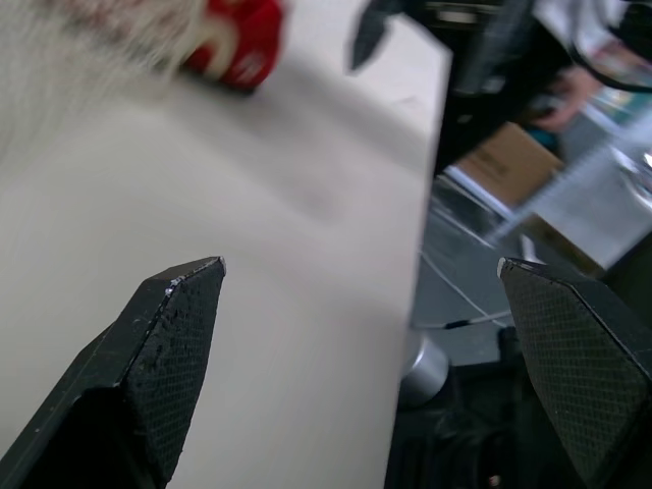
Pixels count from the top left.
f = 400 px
Tell me if point (321,102) is beyond 22 cm from the camera. (yes/no) Answer: Yes.
Say the depth of point (198,317). Answer in a sentence. Answer: The estimated depth of point (198,317) from the camera is 8.1 cm.
Looking at this photo, what's the depth of point (576,456)? Answer in a sentence. Answer: In camera coordinates, point (576,456) has a depth of 7.1 cm.
Give the depth of point (334,184) relative to the camera. Answer in a sentence. Answer: The estimated depth of point (334,184) from the camera is 28.1 cm.
How far into the scene is point (271,195), counting from the camera? Answer in a sentence. Answer: In this image, the depth of point (271,195) is roughly 24.2 cm.
Guess how far point (38,39) is from the lens. Answer in a sentence. Answer: From the viewpoint of this photo, point (38,39) is 21.7 cm away.
Along the viewing direction, how far away is point (56,52)? Answer in a sentence. Answer: The distance between the lens and point (56,52) is 21.9 cm.
